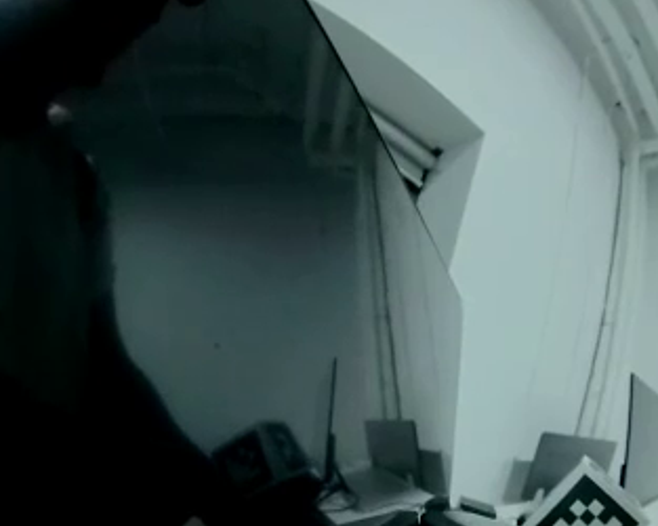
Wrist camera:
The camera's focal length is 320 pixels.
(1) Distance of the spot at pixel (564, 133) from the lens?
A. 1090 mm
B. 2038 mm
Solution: A
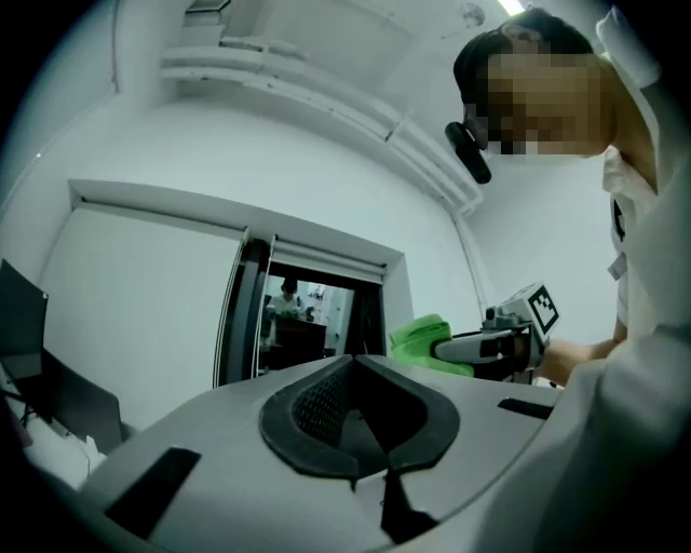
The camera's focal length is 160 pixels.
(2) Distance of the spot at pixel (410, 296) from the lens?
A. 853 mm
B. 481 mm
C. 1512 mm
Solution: A
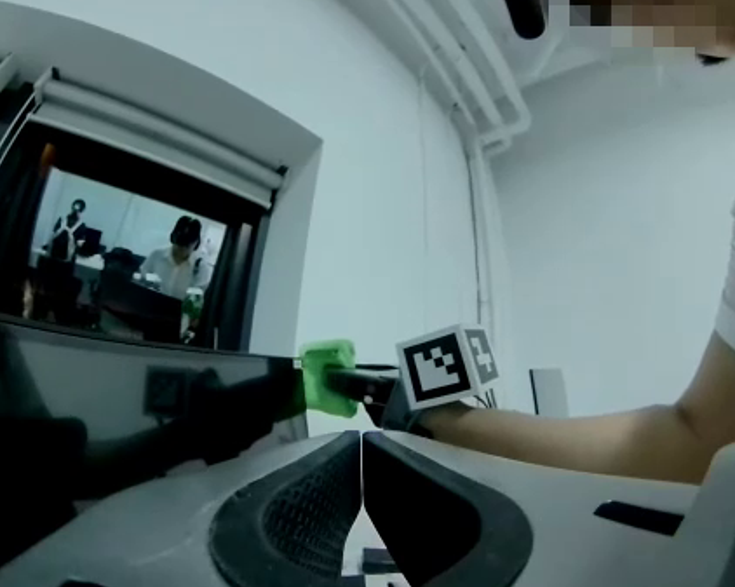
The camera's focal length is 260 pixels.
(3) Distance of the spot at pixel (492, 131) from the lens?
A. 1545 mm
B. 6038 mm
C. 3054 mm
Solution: A
